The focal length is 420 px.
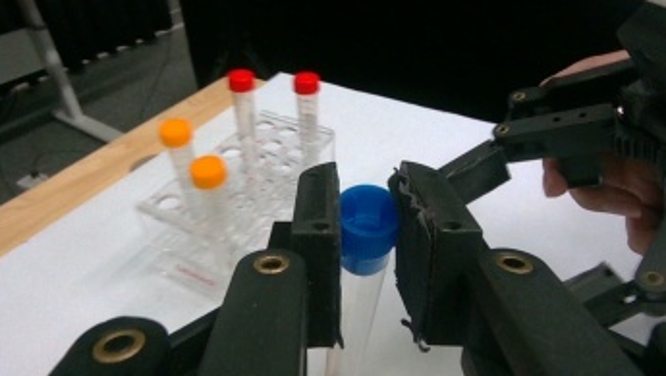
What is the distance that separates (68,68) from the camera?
79.77 inches

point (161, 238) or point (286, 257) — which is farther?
point (161, 238)

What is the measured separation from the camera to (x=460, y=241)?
0.074 metres

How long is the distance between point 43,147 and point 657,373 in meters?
1.887

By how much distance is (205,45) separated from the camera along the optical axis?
1454 mm

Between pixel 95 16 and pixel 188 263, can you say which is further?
pixel 95 16

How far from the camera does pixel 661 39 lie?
0.150 meters

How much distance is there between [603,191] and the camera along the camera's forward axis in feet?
0.688

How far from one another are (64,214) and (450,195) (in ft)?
1.339

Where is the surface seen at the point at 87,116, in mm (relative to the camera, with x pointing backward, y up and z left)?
(-1736, 300, 1028)

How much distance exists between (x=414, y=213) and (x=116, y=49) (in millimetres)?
2547

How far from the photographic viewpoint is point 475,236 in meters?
0.074

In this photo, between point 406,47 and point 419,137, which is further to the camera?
point 406,47

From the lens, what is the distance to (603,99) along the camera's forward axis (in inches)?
7.58

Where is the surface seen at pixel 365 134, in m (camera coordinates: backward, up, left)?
(-0.503, 0.065, -0.039)

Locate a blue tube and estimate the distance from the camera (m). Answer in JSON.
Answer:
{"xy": [363, 243], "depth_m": 0.090}

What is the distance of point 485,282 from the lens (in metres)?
0.068

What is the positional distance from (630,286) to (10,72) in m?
1.877
